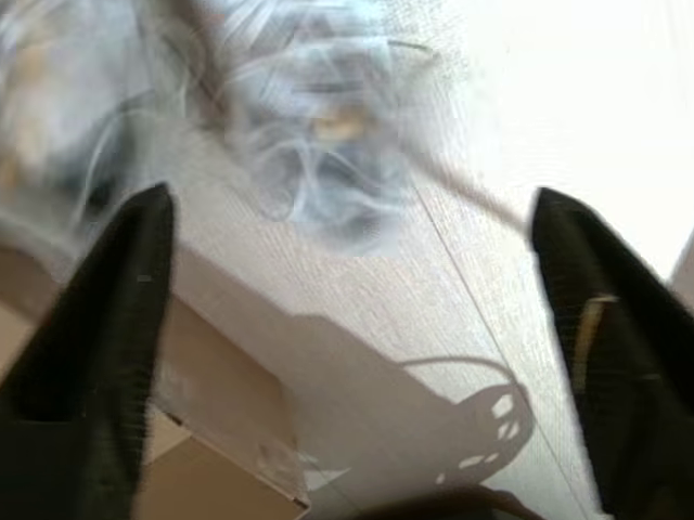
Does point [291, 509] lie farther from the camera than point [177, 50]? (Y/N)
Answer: Y
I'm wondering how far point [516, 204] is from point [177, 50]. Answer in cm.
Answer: 28.1
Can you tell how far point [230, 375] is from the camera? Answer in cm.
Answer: 49.1
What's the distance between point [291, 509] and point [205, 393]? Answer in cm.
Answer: 12.6
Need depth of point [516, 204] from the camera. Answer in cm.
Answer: 53.6
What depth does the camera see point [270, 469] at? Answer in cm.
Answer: 44.9
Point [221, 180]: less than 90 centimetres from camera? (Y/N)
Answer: Y
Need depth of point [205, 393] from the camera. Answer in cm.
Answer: 43.3
